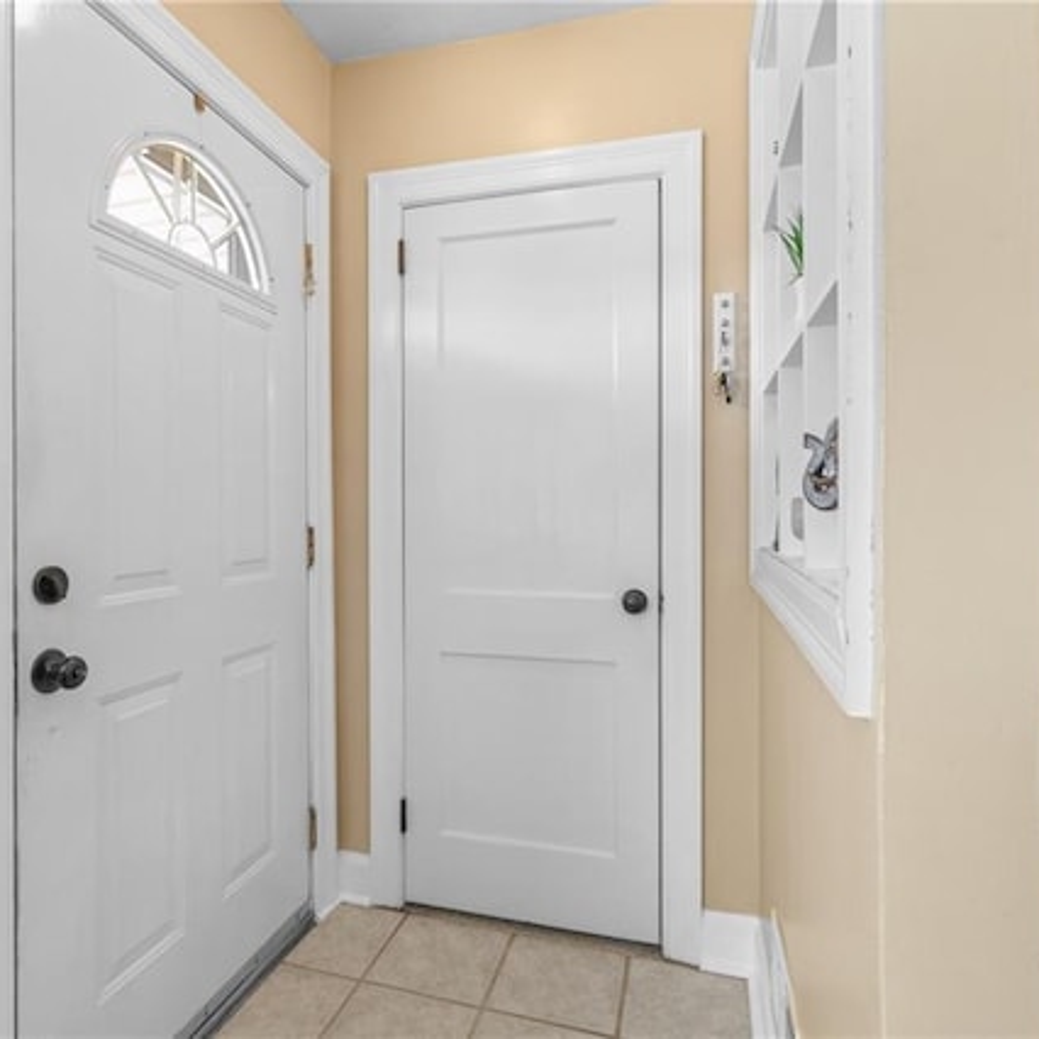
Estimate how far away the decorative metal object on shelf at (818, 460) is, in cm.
105.7
